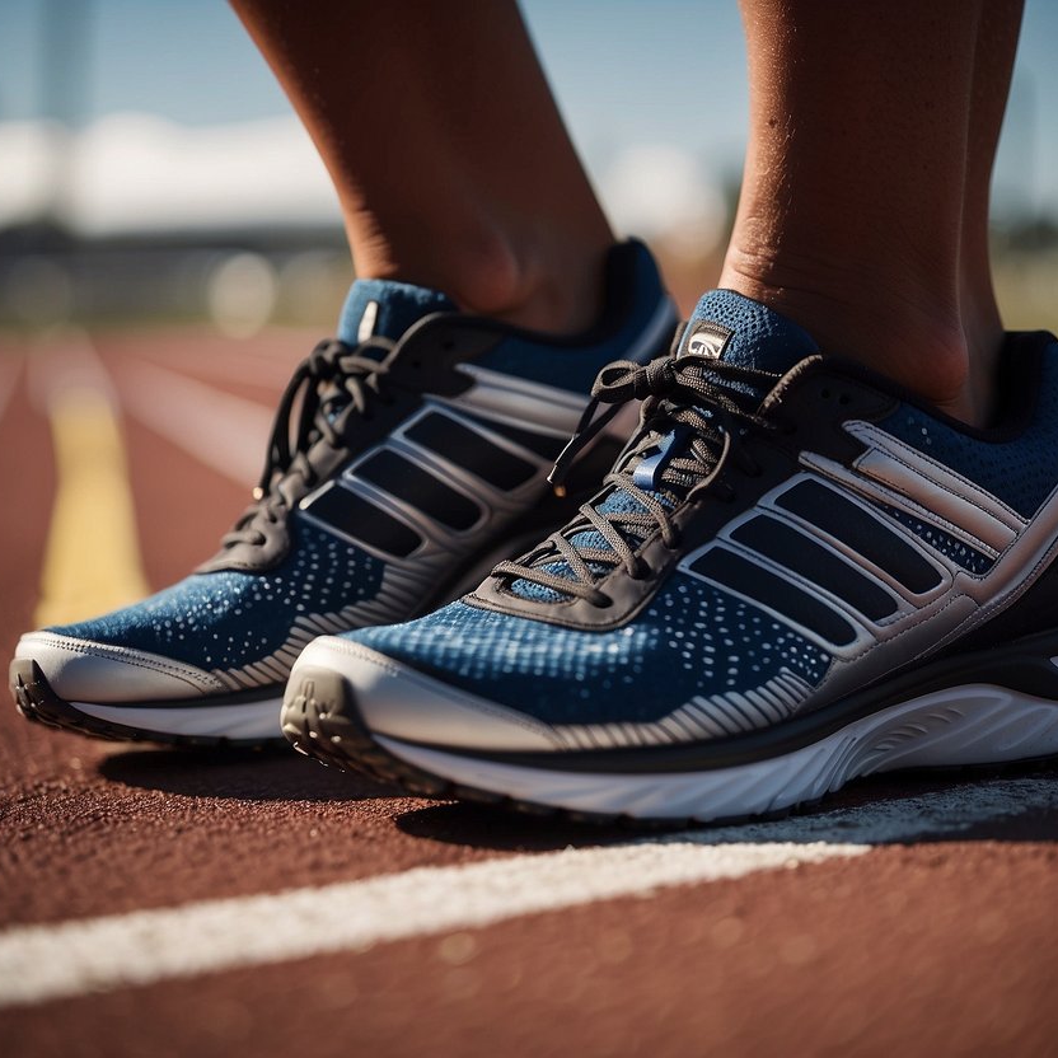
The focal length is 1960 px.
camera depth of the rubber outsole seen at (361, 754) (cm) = 59.2
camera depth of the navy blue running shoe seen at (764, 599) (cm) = 63.8
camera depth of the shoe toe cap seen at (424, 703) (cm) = 59.2
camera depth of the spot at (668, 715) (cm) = 60.6
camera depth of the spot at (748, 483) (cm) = 64.9
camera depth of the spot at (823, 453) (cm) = 65.0
